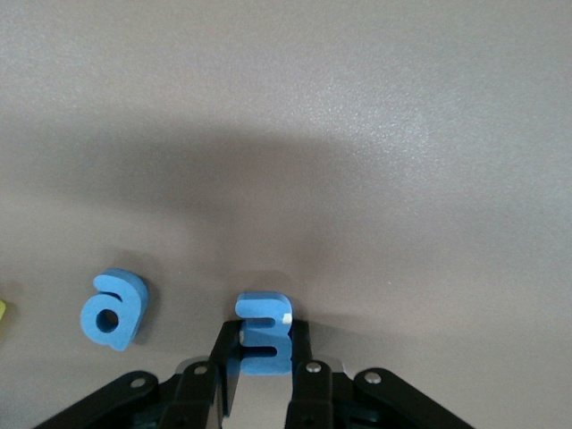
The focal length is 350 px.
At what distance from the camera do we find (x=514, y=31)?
12.8cm

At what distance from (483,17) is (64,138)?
0.169 m

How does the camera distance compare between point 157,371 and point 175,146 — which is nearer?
point 175,146

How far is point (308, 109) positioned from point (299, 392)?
0.100 meters

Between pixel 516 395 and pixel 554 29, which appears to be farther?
pixel 516 395

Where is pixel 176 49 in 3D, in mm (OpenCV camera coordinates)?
(-43, -64, 132)

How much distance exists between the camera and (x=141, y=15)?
0.129 metres

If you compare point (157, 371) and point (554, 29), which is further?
point (157, 371)

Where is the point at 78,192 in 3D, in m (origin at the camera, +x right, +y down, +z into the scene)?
(-0.087, -0.010, 0.143)

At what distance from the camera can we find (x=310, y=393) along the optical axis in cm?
10.1

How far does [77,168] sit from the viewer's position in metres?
0.141

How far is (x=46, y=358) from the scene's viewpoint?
15.9 cm

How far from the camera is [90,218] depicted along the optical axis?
14.5cm

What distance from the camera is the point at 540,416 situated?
160mm

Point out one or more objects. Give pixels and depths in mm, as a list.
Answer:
- blue letter (265, 343): 148 mm

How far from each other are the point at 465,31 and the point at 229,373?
0.156m

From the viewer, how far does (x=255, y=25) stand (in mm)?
129

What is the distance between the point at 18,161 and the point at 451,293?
7.51 inches
